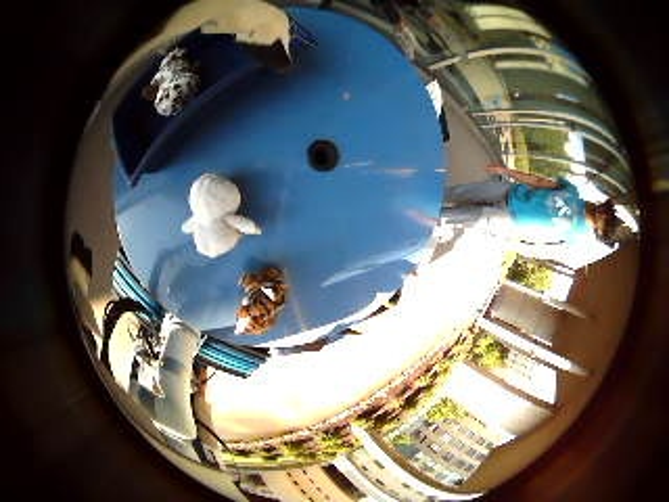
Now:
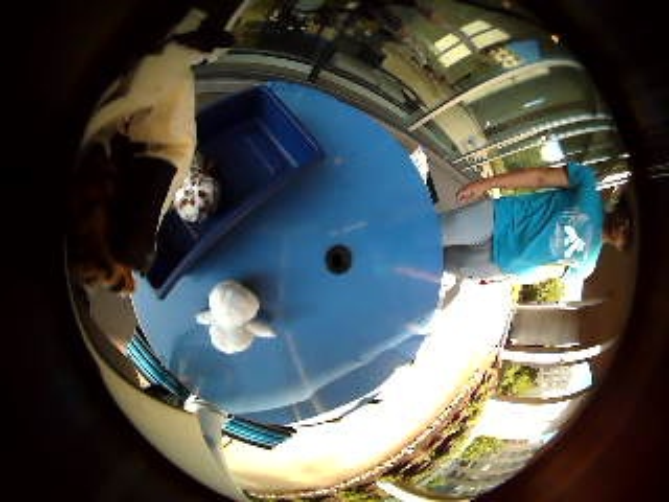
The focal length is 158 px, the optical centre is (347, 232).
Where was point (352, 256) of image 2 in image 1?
[338, 152]
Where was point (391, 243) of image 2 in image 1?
[388, 154]
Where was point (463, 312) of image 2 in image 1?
[453, 268]
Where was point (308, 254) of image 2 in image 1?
[289, 143]
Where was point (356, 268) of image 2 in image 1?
[343, 167]
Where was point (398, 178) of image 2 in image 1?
[404, 92]
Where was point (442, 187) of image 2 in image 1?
[456, 134]
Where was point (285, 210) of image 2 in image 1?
[268, 98]
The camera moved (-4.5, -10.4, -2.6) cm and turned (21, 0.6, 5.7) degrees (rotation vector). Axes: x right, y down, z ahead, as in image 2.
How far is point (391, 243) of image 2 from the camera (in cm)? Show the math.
In image 1: (388, 154)
Lens distortion: too large to triangulate
Estimated depth ≈ 48.5 cm
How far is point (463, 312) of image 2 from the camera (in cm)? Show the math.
In image 1: (453, 268)
Lens distortion: too large to triangulate
Estimated depth ≈ 257.6 cm
